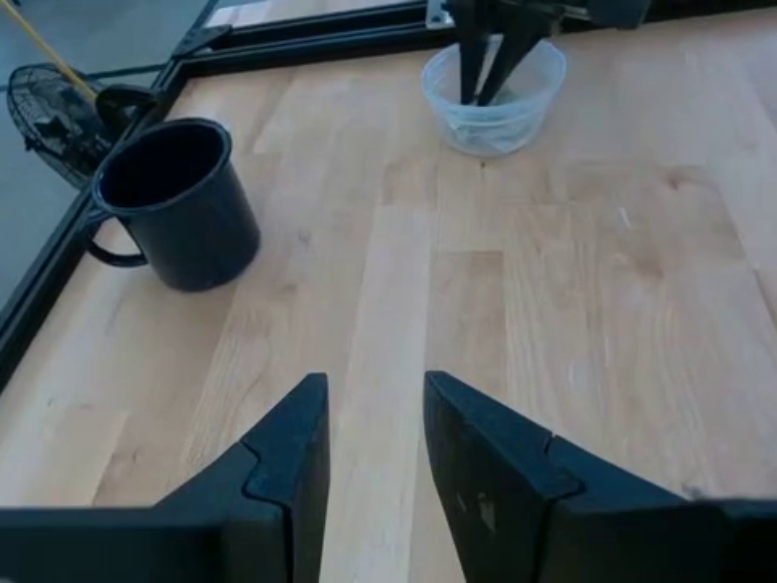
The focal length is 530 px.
(1) Lateral shift needed to align the end effector with the black cup at [165, 183]?
Solution: 13.3 centimeters to the left, approximately.
(2) How far forward, along the gripper's axis, is the black cup at [165, 183] from the tips of the jaws?
Solution: Roughly 31.1 centimeters ahead of the tips.
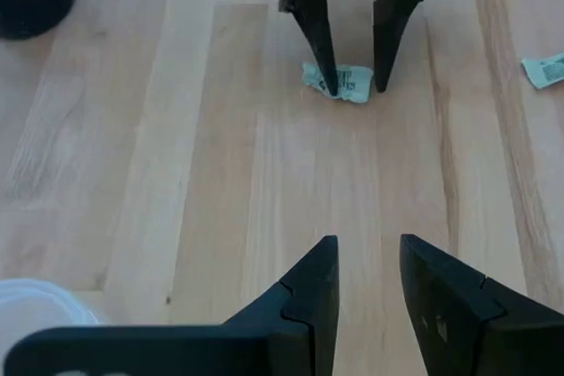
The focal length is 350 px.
(3) Lateral shift needed to align the end effector with the black cup at [26, 9]?
Solution: 26.9 centimeters to the left, approximately.
(4) How far forward, along the gripper's axis, is the black cup at [26, 9] from the tips of the jaws?
Solution: Roughly 22.6 centimeters ahead of the tips.
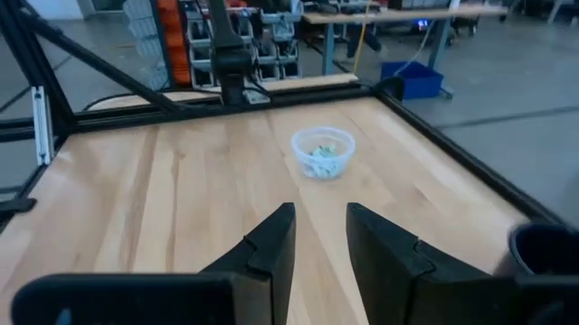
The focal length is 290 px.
(5) Lateral shift needed to align the end effector with the dark mug at [544, 244]?
Solution: 25.0 centimeters to the right, approximately.
(6) How far forward, along the gripper's axis, is the dark mug at [544, 244] from the tips of the jaws?
Solution: Roughly 15.5 centimeters ahead of the tips.
